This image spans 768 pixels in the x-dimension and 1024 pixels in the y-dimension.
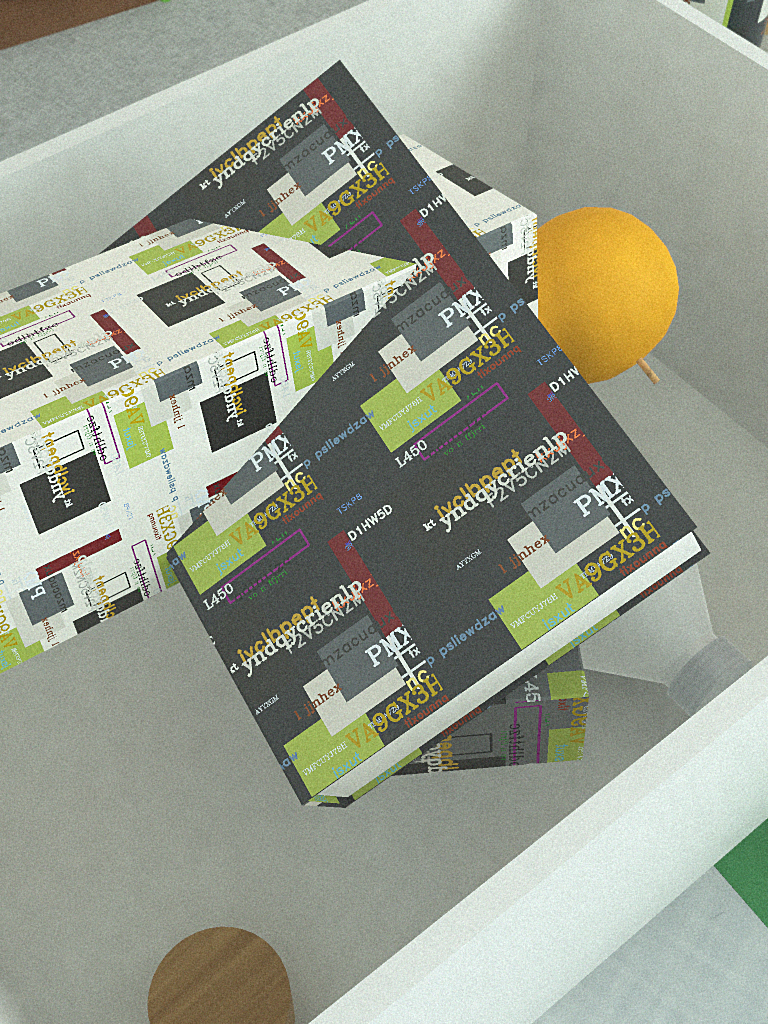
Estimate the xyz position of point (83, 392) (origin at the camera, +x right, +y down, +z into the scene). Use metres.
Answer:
(-0.080, -0.032, 0.334)

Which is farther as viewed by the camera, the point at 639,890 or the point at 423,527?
the point at 639,890

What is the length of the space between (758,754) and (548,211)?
1.101 feet

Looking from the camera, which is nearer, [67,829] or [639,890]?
[639,890]

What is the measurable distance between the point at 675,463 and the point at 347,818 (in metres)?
0.222

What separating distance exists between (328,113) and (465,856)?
262 millimetres

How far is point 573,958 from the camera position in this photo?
391 millimetres

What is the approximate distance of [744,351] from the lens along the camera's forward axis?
0.553 m

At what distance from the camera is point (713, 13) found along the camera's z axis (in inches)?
24.60

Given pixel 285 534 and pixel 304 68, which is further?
pixel 304 68

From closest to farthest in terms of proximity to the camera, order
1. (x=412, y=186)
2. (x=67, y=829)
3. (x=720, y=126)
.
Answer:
1. (x=412, y=186)
2. (x=67, y=829)
3. (x=720, y=126)

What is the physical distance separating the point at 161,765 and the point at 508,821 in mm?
133

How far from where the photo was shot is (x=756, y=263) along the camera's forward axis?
0.520 m

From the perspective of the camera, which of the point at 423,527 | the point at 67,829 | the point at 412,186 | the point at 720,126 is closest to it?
the point at 423,527

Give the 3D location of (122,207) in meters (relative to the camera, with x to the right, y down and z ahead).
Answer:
(-0.097, -0.113, 0.469)

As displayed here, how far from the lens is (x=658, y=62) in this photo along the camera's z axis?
50.7 cm

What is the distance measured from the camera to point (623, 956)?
442 millimetres

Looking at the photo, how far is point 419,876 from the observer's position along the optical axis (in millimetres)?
455

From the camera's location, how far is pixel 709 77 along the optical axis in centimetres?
48.9

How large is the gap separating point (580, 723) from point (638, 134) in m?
0.281

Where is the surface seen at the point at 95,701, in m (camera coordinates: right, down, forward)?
(-0.113, 0.075, 0.496)

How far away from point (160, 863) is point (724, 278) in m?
0.332

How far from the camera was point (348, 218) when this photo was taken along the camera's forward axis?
14.83 inches
